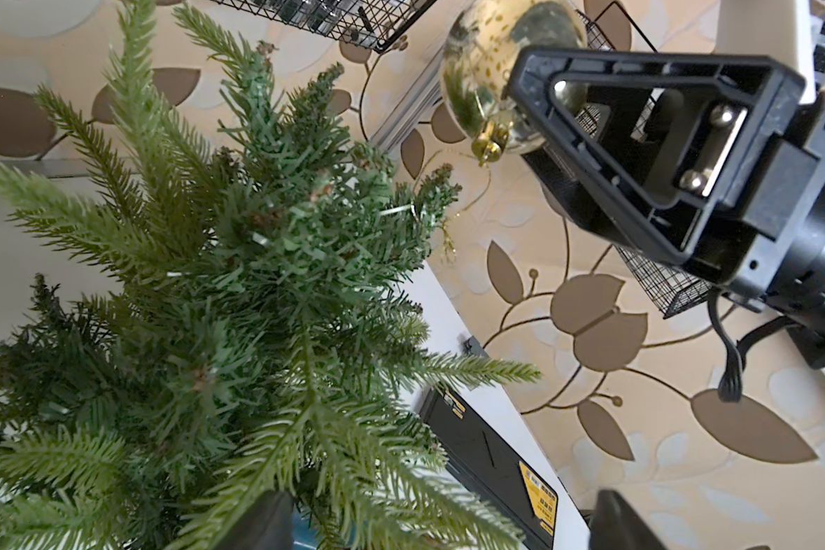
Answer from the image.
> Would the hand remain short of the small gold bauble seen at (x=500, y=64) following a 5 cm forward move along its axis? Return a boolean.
true
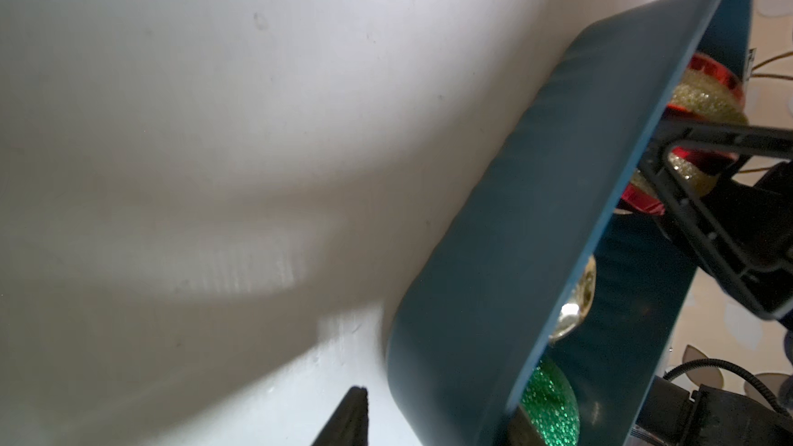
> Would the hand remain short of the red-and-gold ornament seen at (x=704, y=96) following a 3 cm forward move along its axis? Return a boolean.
true
